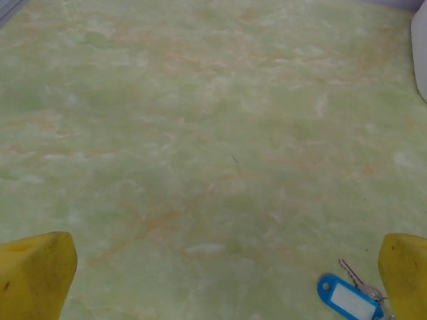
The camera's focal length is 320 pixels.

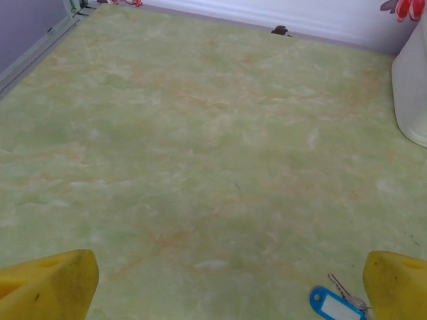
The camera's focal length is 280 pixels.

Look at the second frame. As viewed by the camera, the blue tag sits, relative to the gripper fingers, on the right.
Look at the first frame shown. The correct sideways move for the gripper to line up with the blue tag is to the right.
